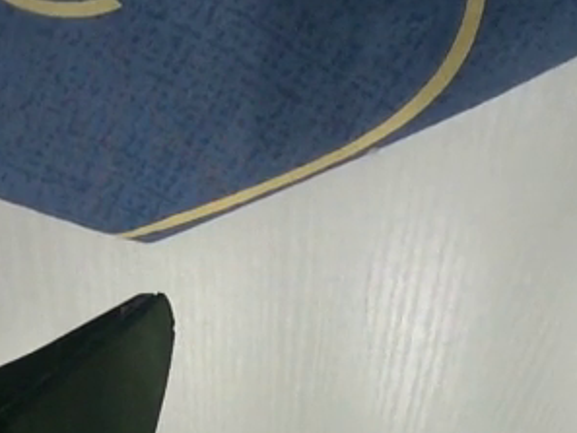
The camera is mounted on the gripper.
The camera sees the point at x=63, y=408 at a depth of 105 millimetres.
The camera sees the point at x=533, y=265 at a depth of 245 millimetres.
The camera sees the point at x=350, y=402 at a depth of 287 millimetres.
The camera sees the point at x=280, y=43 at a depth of 188 millimetres.
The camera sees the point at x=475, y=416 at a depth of 301 millimetres.
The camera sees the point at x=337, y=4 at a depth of 180 millimetres.
